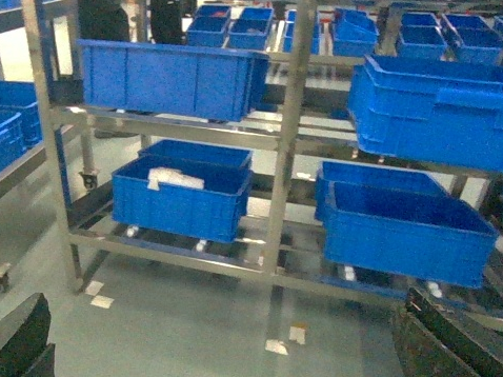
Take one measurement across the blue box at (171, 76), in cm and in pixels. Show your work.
Actual span ≈ 16.8 cm
Endpoints: (168, 113), (174, 45)
Span in pixels = sqrt((174 - 168)^2 + (113 - 45)^2) = 68 px
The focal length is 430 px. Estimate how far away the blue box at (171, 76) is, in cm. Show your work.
Depth = focal length * actual span / span in pixels = 430 * 16.8 / 68 = 106.2 cm
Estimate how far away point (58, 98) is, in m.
1.169
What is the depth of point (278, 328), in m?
1.380
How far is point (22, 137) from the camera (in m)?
1.549
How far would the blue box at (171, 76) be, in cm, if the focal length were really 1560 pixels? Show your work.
Depth = focal length * actual span / span in pixels = 1560 * 16.8 / 68 = 385.4 cm
